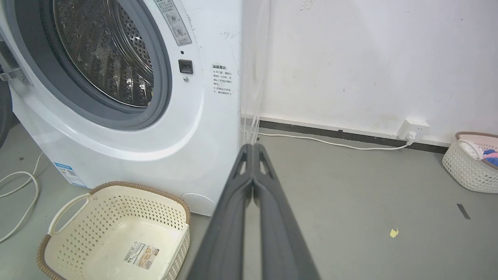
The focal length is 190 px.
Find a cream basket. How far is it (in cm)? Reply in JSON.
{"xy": [117, 218], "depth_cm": 57.0}
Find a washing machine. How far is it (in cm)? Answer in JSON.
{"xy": [202, 128], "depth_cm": 36.8}
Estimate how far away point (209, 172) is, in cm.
44.8
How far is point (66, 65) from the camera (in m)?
0.45
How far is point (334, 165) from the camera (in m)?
0.82
